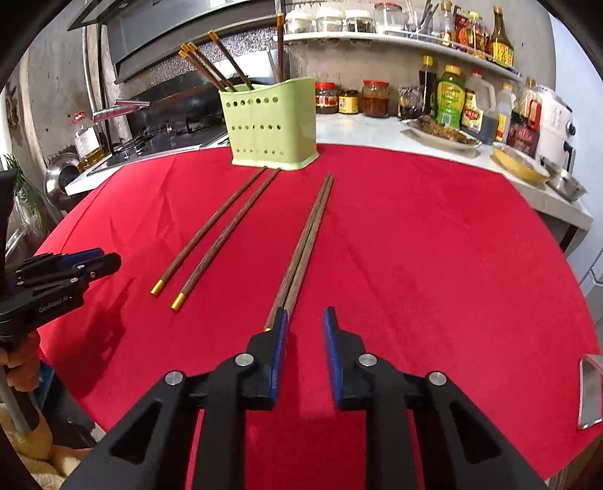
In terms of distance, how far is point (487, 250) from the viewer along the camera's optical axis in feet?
0.619

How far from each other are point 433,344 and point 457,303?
4.4 cm

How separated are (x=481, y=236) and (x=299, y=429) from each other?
0.829ft

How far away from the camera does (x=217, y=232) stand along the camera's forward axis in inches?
9.10

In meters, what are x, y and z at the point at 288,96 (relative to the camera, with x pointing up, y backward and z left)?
(0.210, -0.250, 0.020)

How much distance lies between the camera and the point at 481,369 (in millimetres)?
111

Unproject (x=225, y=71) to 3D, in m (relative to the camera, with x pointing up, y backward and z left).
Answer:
(0.720, -0.648, 0.304)

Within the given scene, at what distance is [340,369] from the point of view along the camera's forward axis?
0.076 m

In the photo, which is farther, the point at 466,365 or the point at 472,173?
the point at 472,173

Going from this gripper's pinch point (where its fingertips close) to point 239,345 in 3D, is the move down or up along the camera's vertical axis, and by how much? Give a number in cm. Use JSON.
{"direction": "down", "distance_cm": 2.2}

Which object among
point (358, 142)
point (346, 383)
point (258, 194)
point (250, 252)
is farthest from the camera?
point (358, 142)

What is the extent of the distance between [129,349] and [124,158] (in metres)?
0.772

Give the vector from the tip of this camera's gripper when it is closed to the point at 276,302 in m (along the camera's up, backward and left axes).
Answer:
(0.004, -0.035, 0.021)

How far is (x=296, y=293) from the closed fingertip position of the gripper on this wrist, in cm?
4.1

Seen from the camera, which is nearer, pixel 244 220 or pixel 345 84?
pixel 244 220

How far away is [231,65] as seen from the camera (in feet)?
2.063

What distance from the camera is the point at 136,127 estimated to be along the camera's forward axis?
2.827 ft

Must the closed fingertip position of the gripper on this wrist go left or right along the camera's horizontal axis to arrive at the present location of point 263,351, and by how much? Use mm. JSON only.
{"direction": "left", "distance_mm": 17}

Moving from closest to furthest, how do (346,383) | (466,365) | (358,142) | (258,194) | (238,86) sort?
1. (346,383)
2. (466,365)
3. (258,194)
4. (238,86)
5. (358,142)

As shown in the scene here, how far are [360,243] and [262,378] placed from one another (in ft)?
0.524

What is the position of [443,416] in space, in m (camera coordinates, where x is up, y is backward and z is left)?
(-0.046, -0.046, -0.040)

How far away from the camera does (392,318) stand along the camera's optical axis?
0.495 feet

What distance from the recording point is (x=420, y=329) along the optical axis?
0.465 feet

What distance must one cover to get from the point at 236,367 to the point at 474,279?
20.0 centimetres

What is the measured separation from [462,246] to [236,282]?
0.218 meters

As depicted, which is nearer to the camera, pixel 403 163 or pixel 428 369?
pixel 428 369

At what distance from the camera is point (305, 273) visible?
0.185 metres
